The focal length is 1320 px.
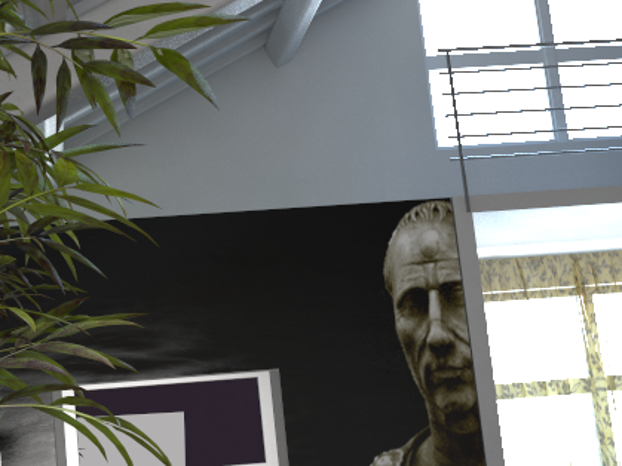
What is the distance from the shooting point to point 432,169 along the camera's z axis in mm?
10058

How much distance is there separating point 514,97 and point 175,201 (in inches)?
110

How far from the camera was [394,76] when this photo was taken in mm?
10163

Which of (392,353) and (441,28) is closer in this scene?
(392,353)

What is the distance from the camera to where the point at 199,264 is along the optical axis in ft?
25.7

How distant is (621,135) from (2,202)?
362 inches

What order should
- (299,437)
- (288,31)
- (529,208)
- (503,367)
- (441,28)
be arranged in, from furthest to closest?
(503,367)
(441,28)
(288,31)
(529,208)
(299,437)

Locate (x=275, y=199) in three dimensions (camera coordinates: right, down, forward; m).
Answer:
(-0.27, -0.25, 9.77)

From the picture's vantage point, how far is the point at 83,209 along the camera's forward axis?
373 inches

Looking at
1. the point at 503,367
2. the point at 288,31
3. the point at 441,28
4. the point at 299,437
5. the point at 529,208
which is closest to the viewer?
the point at 299,437

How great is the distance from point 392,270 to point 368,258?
16cm

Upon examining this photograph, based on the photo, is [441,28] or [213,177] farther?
[441,28]

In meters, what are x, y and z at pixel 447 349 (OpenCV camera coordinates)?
(0.81, 0.70, 8.02)

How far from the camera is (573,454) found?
18.9 metres

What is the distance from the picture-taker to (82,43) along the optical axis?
1984 millimetres

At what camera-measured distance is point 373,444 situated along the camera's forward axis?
25.6 feet

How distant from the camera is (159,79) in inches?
365

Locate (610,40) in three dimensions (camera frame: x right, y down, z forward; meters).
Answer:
(1.87, -1.21, 8.63)

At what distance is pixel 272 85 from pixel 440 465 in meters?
3.42

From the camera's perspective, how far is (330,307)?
7.94m

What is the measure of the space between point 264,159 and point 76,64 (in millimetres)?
7821

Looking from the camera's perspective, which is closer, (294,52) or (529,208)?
(529,208)

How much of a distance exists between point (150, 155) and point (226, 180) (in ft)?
1.93
